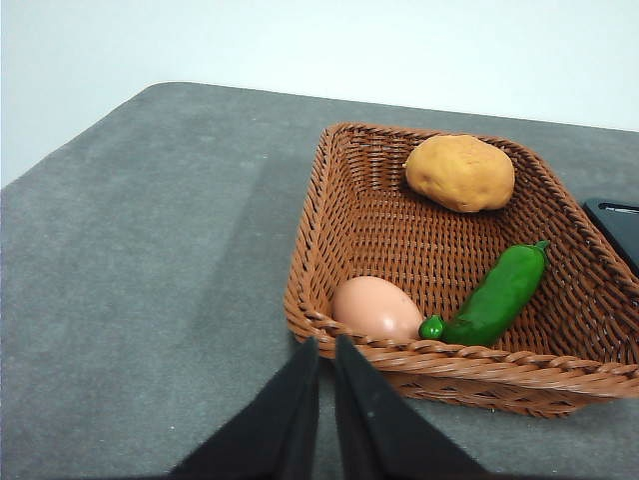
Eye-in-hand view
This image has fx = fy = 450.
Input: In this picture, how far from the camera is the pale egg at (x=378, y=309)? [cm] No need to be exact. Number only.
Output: 24
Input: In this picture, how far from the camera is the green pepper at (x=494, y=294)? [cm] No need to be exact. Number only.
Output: 27
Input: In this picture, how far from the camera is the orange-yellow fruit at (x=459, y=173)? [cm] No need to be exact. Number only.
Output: 37
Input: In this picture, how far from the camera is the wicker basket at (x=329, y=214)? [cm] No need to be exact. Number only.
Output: 31
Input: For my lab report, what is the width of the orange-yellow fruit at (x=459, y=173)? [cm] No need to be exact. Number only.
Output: 6
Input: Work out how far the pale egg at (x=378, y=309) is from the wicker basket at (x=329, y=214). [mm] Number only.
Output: 94
